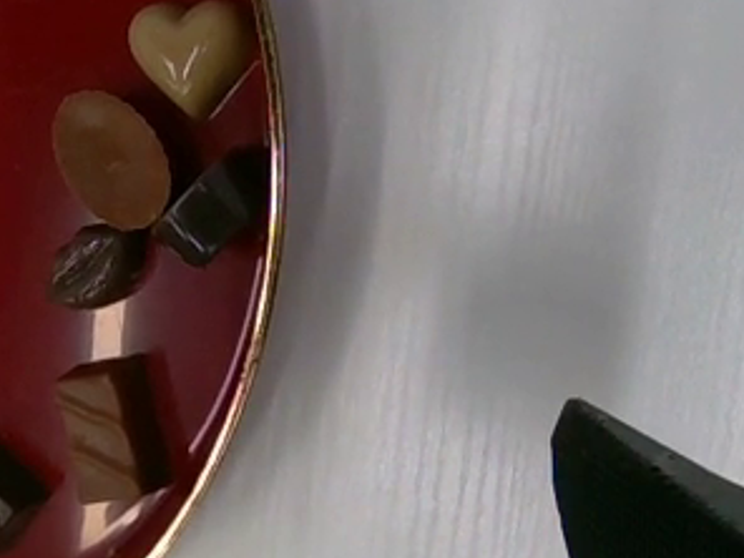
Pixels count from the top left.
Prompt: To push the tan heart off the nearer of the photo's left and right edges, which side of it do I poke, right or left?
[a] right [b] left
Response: a

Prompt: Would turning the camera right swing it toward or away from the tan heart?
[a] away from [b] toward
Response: a

